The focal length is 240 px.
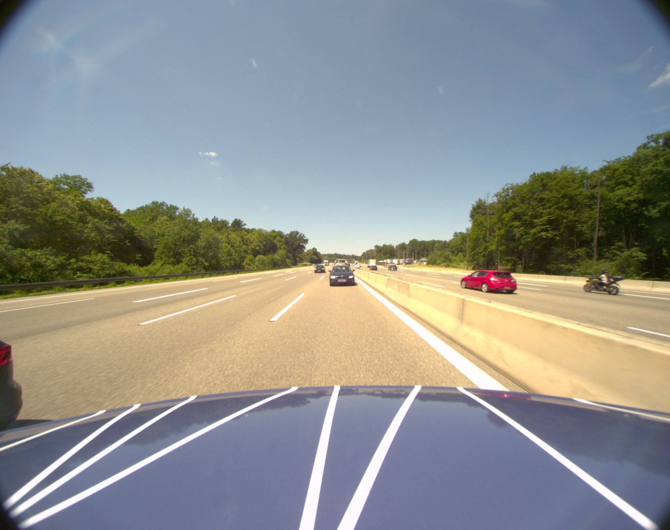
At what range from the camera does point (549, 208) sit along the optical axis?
5422 cm

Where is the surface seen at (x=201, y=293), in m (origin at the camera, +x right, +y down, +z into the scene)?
(-8.52, 1.80, 15.28)

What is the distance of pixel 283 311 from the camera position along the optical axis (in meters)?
8.67

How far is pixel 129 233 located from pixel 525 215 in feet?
291

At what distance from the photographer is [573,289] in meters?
20.0

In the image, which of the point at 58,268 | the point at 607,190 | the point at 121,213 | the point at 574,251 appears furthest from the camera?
the point at 574,251

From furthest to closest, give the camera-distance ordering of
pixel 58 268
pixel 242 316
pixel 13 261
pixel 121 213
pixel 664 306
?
pixel 121 213
pixel 58 268
pixel 13 261
pixel 664 306
pixel 242 316

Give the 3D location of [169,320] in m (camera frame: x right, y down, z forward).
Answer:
(-5.27, 1.77, 7.65)

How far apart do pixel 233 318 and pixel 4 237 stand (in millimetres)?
25797

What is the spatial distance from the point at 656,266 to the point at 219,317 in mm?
87104

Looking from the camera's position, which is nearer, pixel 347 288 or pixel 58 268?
pixel 347 288

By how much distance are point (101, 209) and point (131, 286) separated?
2697 cm

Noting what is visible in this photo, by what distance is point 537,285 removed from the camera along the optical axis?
40.4ft

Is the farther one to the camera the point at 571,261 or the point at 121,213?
the point at 571,261

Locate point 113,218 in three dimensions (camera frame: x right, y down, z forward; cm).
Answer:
(-3645, -758, 3961)

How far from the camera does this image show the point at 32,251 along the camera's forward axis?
67.4 feet

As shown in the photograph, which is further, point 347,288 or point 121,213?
point 121,213

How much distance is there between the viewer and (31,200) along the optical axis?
22.1 m

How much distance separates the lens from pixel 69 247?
2496 centimetres

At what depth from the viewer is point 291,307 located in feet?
30.6

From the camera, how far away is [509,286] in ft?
43.0

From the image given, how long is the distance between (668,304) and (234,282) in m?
30.0

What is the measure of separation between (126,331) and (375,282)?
11.8 m
